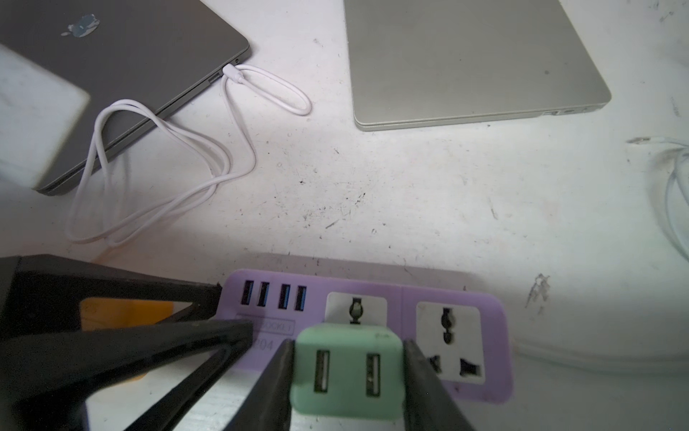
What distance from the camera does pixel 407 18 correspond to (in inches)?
9.57

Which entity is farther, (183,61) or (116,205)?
(183,61)

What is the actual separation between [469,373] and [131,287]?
16.6 centimetres

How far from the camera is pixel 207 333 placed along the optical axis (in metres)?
0.097

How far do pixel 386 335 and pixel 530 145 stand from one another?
0.670 ft

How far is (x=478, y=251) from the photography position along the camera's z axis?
0.566 feet

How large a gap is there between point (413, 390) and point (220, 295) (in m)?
0.124

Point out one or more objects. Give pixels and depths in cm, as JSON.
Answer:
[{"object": "table", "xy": [373, 205], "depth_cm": 18.7}, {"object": "purple power strip", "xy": [400, 299], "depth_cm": 13.3}]

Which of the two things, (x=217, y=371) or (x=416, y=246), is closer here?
(x=217, y=371)

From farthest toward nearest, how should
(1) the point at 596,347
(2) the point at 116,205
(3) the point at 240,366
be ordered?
1. (2) the point at 116,205
2. (1) the point at 596,347
3. (3) the point at 240,366

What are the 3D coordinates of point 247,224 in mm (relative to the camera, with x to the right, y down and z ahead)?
(-74, 7, 185)

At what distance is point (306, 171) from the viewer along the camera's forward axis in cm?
19.9

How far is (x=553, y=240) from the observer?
17.4cm

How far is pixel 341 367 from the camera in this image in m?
0.082

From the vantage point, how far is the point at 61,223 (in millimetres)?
190

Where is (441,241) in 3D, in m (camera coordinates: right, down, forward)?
(0.071, 0.018, 0.176)

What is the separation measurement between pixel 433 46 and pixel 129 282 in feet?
0.921

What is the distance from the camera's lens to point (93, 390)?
0.071 meters
